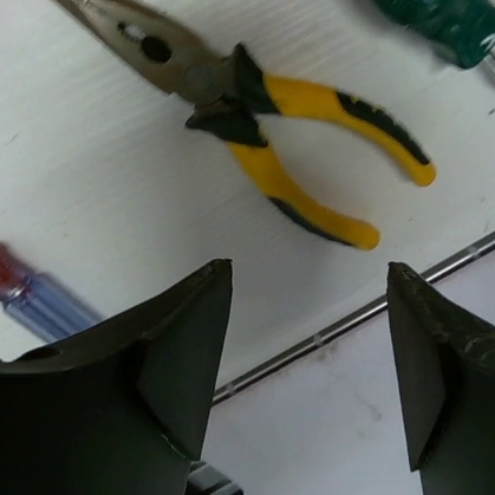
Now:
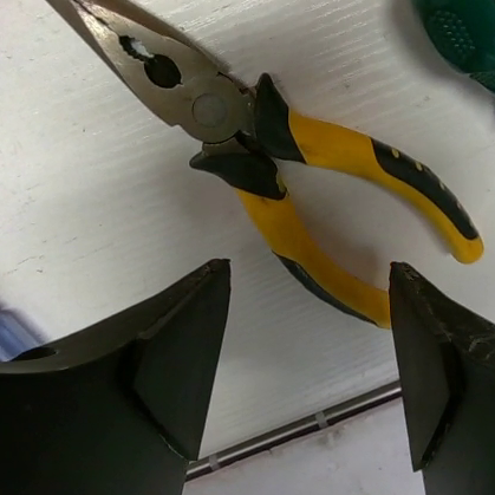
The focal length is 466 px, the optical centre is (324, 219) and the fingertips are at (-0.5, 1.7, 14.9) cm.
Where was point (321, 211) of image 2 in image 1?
[299, 154]
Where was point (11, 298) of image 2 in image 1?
[42, 262]
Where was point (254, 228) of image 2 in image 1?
[245, 175]
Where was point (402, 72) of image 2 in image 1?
[352, 30]
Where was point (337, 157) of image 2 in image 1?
[307, 107]
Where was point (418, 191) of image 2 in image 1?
[377, 129]
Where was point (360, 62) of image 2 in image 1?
[318, 24]
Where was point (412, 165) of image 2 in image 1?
[368, 109]
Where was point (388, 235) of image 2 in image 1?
[357, 171]
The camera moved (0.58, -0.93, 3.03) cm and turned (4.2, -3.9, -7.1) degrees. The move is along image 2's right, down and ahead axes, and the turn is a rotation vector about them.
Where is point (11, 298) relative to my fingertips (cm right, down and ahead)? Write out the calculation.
Match in image 1: (42, 262)
Lens distortion: small
With the camera's turn undone = (42, 262) rotated by (-4.2, 3.9, 7.1) degrees = (77, 262)
Shift in x = 77 - 11 = 66 px
Pixels from centre = 77 - 324 = -247 px
Depth = (focal length × move right - pixels from centre × move ahead) / shift = (466 × 0.58 - (-247) × 3.03) / 66 = (270.28 - (-748.41)) / 66 = 1018.69 / 66 = 15.4 cm
Right of the camera ≈ -10.5 cm
Down from the camera ≈ 2.7 cm
From the fingertips = (right, down, depth) - fingertips = (-10.5, 2.7, 15.4) - (-0.5, 1.7, 14.9) = (-10.0, 1.0, 0.5) cm
If I closed now, would that point be between the fingertips? no
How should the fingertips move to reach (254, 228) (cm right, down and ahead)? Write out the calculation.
Match in image 1: (245, 175)
Lens distortion: small
With the camera's turn undone = (245, 175) rotated by (-4.2, 3.9, 7.1) degrees = (281, 202)
Shift in x = 281 - 254 = 27 px
Pixels from centre = 281 - 324 = -43 px
Depth = (focal length × move right - pixels from centre × move ahead) / shift = (466 × 0.58 - (-43) × 3.03) / 27 = (270.28 - (-130.29)) / 27 = 400.57 / 27 = 14.8 cm
Right of the camera = (x - centre x) × depth / focal length = (254 - 324) × 14.8 / 466 = -2.2 cm
Down from the camera = (y - centre y) × depth / focal length = (228 - 219) × 14.8 / 466 = 0.3 cm
From the fingertips = (right, down, depth) - fingertips = (-2.2, 0.3, 14.8) - (-0.5, 1.7, 14.9) = (-1.7, -1.4, -0.1) cm
If I closed now, would that point be between the fingertips? maybe
